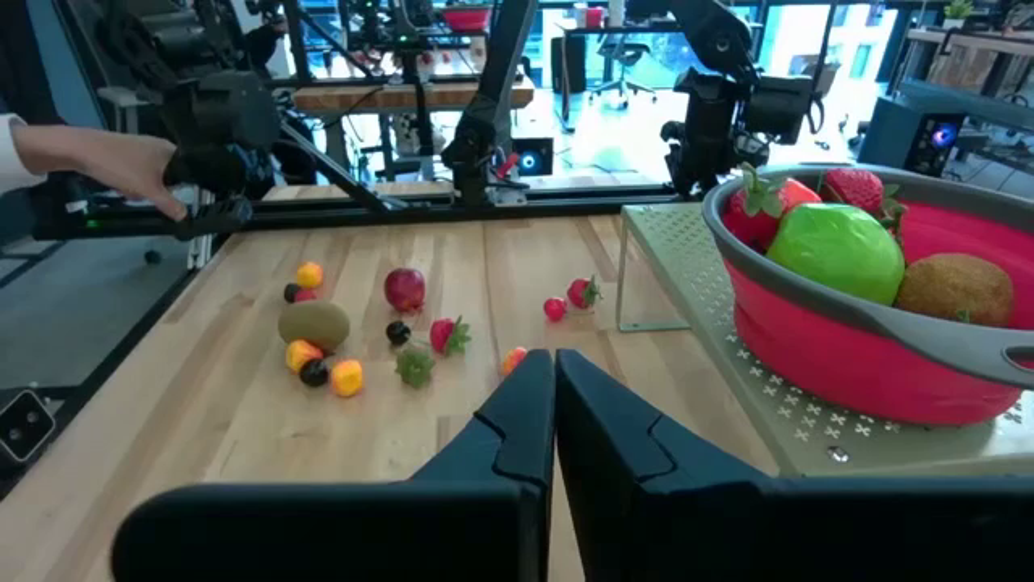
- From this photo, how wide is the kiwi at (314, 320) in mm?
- Around 40 mm across.
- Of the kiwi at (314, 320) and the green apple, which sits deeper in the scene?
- It would be the kiwi.
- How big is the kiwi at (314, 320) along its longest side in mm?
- I make the kiwi at (314, 320) about 68 mm.
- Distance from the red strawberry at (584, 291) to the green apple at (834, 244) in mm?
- Somewhere around 333 mm.
